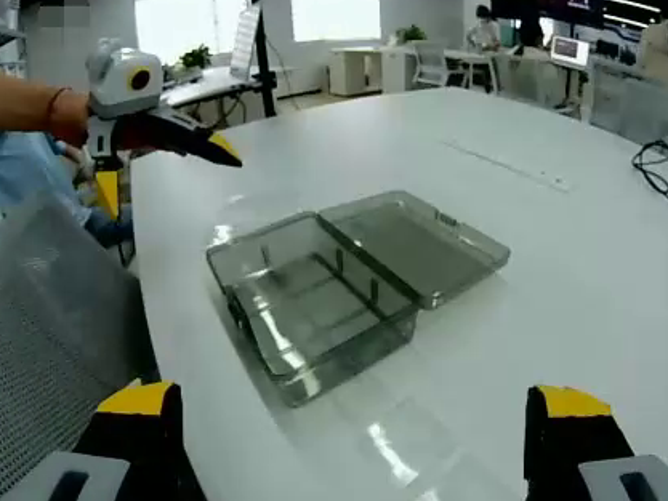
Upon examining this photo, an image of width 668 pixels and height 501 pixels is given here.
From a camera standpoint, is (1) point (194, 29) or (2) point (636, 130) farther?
(1) point (194, 29)

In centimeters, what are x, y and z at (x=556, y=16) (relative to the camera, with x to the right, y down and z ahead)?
(166.7, -178.1, 169.4)

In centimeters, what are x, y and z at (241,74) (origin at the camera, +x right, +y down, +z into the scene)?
(-28.9, -52.9, 90.1)

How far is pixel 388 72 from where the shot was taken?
12.010 ft

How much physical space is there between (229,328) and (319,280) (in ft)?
0.312

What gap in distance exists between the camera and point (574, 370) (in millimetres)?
201

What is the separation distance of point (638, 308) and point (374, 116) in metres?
0.732

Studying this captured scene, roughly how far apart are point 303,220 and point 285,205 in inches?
4.92

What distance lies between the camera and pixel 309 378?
198 millimetres

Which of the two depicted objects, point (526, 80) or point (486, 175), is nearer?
point (486, 175)

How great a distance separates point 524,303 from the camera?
26.6cm

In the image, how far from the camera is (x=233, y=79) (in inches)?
37.50

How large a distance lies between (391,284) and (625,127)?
105.7cm

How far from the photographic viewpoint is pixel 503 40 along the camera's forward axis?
284.6 cm

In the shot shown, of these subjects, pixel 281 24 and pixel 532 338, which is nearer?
pixel 532 338

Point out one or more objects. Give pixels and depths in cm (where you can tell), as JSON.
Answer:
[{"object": "mesh chair", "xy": [18, 362]}, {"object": "box", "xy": [322, 287], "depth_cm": 31.0}]

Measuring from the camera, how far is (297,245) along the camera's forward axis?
0.341m

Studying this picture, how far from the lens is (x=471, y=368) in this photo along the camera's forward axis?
223 millimetres
